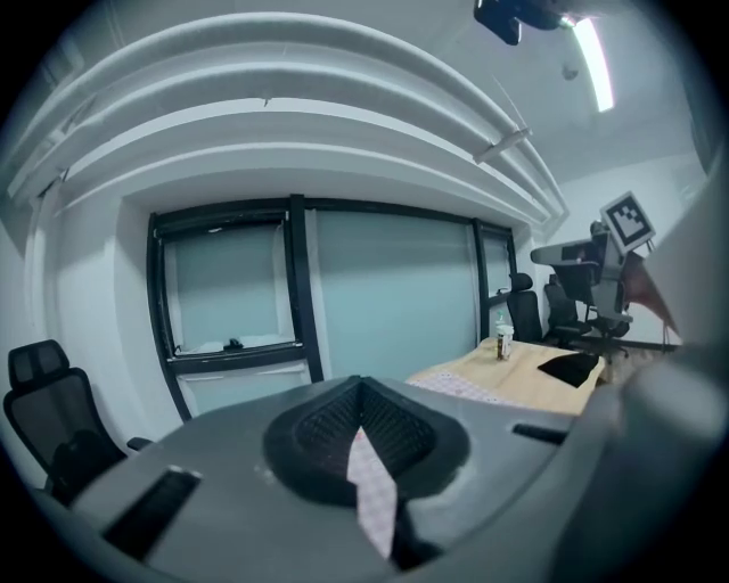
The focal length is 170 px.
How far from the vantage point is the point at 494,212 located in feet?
4.236

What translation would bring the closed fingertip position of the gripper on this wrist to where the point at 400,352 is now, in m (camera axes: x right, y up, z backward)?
(0.263, -0.398, -1.117)

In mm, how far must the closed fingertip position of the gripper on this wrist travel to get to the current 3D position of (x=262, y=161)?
898

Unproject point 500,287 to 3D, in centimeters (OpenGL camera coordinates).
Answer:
(166.2, 5.6, -177.2)

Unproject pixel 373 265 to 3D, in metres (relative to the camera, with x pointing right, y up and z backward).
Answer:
(0.061, 0.176, -1.143)

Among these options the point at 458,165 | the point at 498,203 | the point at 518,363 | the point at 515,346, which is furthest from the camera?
the point at 498,203

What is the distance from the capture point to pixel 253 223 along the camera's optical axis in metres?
0.822

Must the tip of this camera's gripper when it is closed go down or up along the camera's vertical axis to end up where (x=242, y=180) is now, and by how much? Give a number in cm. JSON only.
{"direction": "up", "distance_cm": 57.1}

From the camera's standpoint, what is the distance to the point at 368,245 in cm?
113.0

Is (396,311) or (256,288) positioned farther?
(396,311)

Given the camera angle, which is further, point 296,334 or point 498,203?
point 498,203

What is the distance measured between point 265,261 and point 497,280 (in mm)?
2296

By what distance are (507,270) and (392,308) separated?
6.032 ft

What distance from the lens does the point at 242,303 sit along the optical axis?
2.809ft

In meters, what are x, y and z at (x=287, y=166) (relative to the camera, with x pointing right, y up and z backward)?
(-0.333, 0.548, -0.617)

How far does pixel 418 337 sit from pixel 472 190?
1.240m

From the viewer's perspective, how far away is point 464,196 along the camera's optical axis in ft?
3.439

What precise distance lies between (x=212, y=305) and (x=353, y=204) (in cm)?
105.2

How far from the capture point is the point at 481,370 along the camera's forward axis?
0.709 m

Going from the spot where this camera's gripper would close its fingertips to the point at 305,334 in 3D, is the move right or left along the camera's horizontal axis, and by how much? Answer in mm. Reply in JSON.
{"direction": "left", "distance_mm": 325}

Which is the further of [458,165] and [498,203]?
[498,203]

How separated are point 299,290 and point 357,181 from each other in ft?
2.160

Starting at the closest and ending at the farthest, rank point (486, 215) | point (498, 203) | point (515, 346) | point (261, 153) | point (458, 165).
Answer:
1. point (261, 153)
2. point (515, 346)
3. point (458, 165)
4. point (498, 203)
5. point (486, 215)

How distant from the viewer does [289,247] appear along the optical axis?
0.881 meters

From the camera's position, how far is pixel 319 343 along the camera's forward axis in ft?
3.301

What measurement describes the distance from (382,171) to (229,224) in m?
0.870

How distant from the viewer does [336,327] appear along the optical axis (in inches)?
41.47
